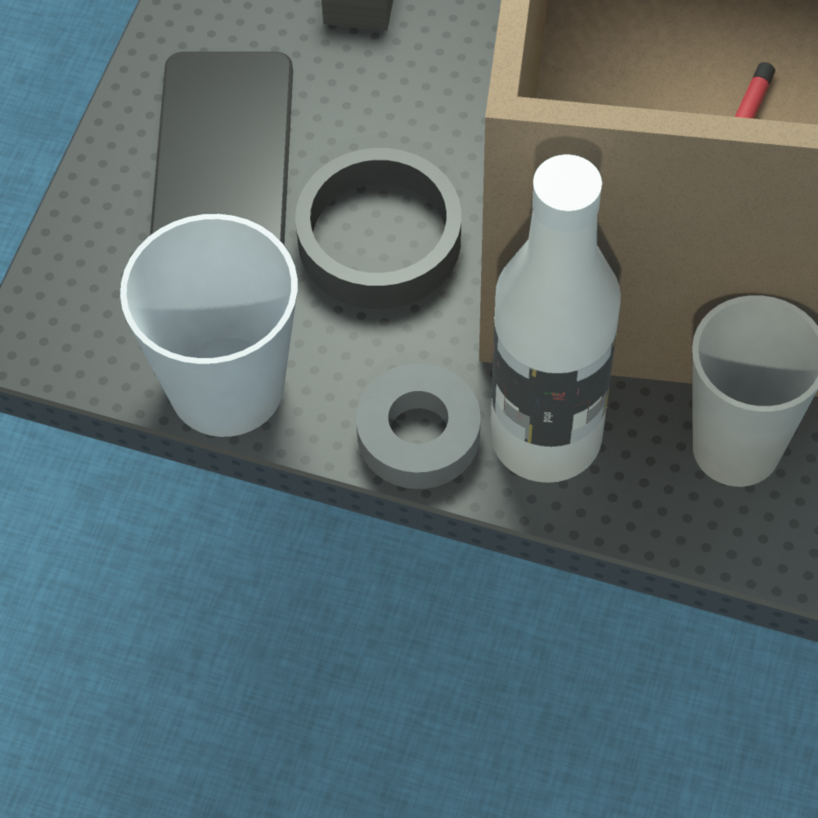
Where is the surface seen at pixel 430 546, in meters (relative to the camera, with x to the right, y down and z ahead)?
(0.020, 0.129, 2.017)

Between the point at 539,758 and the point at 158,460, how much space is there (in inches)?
18.43

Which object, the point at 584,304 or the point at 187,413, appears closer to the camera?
the point at 584,304

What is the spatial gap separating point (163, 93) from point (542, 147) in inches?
13.33

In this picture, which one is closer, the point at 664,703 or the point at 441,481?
the point at 441,481

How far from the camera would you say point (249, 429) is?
1.152m

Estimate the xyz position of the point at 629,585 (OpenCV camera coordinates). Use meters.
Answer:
(0.116, 0.093, 1.132)

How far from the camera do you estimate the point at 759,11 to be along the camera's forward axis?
50.62 inches

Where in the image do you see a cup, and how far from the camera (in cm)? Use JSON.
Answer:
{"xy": [755, 371], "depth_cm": 112.1}

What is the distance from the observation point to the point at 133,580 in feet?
6.576

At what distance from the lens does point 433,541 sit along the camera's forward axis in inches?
79.49

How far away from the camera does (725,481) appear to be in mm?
1130

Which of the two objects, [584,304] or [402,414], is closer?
[584,304]

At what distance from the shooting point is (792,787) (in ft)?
6.222

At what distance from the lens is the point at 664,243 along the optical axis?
105.2 centimetres

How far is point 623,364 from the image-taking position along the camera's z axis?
1.157 m

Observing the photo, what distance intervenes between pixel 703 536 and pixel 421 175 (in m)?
0.262

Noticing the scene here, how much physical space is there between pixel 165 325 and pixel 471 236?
0.187 metres
